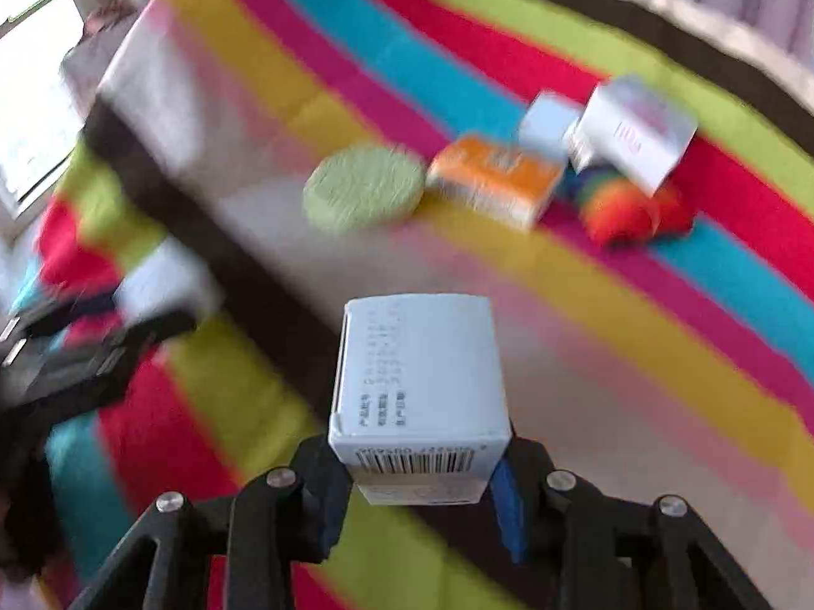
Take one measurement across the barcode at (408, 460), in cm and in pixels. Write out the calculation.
Real size ≈ 2.9 cm
Endpoints: (359, 461), (472, 460)
Size in pixels = sqrt((472 - 359)^2 + (461 - 460)^2) = 113 px
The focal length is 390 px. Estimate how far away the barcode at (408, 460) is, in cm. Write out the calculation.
Depth = focal length * real size / size in pixels = 390 * 2.9 / 113 = 10.0 cm
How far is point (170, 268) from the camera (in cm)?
14.9
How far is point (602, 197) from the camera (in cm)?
21.8
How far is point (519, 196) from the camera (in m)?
0.21
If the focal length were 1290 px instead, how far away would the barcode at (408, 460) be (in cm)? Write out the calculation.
Depth = focal length * real size / size in pixels = 1290 * 2.9 / 113 = 33.1 cm
